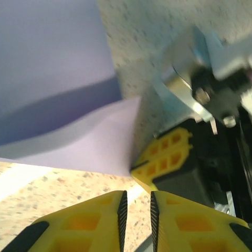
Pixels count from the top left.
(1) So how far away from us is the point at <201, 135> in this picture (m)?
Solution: Close to 0.141 metres.
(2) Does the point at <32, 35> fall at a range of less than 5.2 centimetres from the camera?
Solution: No
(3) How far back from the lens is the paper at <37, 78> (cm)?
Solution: 12.0 centimetres, roughly.
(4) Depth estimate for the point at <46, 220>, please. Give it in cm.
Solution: Close to 6.5 centimetres.
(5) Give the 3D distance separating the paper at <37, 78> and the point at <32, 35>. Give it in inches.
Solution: The distance is about 0.9 inches.
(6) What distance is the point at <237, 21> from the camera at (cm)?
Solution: The camera is 23.4 centimetres from the point at <237, 21>.
